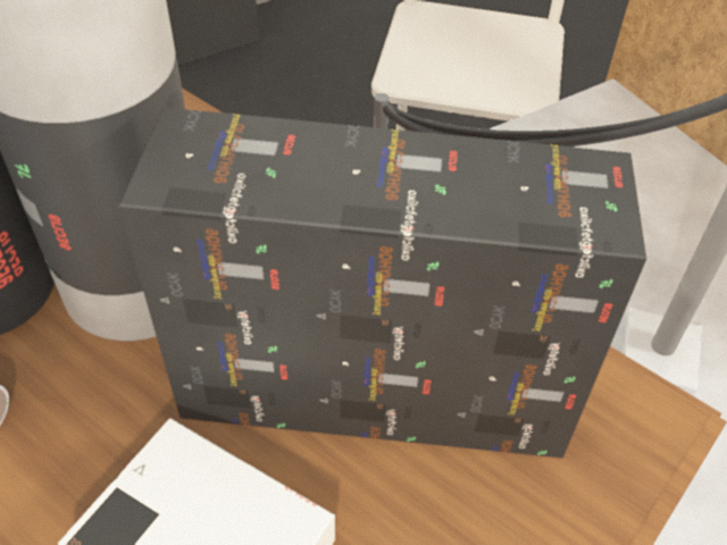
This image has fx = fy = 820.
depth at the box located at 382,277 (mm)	330
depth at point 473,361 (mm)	367
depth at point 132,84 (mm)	353
